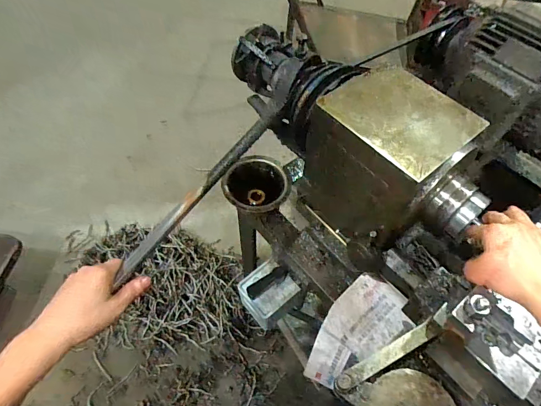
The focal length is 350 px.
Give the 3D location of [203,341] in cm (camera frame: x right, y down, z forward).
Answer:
(-23.6, 48.9, 125.6)

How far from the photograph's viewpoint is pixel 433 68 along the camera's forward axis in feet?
2.41

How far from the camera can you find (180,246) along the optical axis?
131.6 cm

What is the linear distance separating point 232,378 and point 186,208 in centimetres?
93.6

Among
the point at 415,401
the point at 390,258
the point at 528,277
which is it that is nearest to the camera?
the point at 528,277

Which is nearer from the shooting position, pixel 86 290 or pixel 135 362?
pixel 86 290

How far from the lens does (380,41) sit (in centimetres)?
237.2

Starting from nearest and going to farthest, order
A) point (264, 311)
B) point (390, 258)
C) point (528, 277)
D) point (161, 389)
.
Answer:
point (528, 277)
point (390, 258)
point (264, 311)
point (161, 389)

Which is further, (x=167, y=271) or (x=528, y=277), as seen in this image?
(x=167, y=271)

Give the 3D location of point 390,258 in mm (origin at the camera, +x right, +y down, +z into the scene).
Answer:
(182, 84, 525)

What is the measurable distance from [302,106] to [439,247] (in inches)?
13.51

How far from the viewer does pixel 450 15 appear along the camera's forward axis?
68.9 centimetres

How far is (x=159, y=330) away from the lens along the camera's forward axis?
1.26m

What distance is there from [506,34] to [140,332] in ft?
4.46

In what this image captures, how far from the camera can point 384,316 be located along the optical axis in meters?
0.58

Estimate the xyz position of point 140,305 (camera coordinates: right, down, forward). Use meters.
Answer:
(-0.470, 0.370, 1.286)

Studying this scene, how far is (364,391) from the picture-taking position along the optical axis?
38.5cm

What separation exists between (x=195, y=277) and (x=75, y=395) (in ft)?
1.68

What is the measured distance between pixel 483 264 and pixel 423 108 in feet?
0.71

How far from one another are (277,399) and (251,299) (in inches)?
27.42

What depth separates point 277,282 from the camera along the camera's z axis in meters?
0.69

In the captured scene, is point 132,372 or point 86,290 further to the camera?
point 132,372

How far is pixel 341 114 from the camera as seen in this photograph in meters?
0.45
